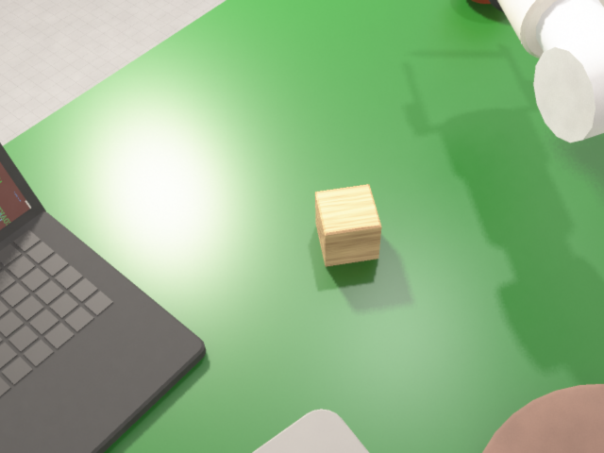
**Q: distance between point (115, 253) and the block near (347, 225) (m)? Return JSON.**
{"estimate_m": 0.201}

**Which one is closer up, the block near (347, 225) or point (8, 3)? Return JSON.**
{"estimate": "block near (347, 225)"}

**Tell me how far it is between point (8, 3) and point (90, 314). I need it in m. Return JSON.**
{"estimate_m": 1.759}

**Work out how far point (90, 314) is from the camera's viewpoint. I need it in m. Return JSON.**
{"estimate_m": 0.559}

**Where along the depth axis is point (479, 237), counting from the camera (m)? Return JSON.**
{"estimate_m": 0.609}

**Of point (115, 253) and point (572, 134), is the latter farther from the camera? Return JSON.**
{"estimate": false}

